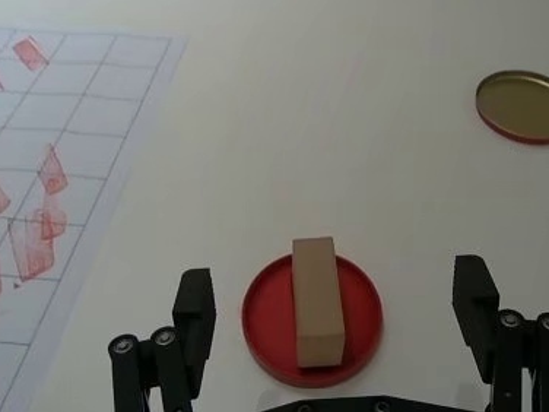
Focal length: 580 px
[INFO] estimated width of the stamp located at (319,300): 2.0 centimetres
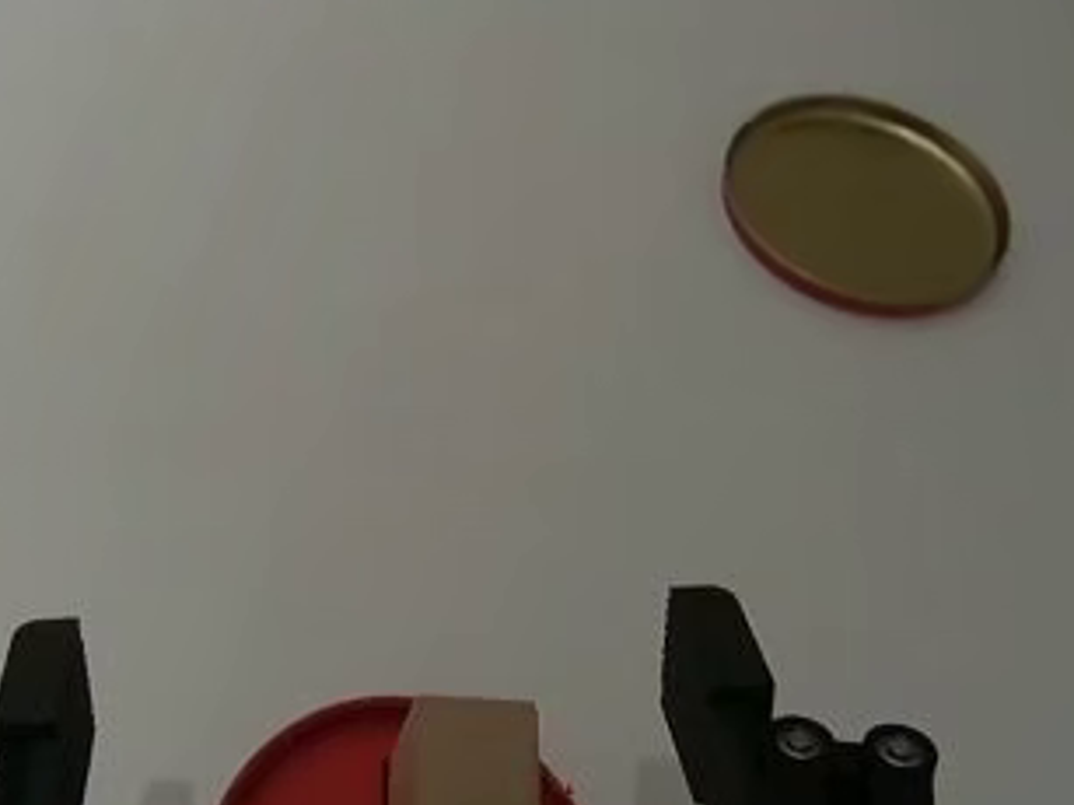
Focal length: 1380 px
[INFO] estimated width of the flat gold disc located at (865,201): 6.8 centimetres
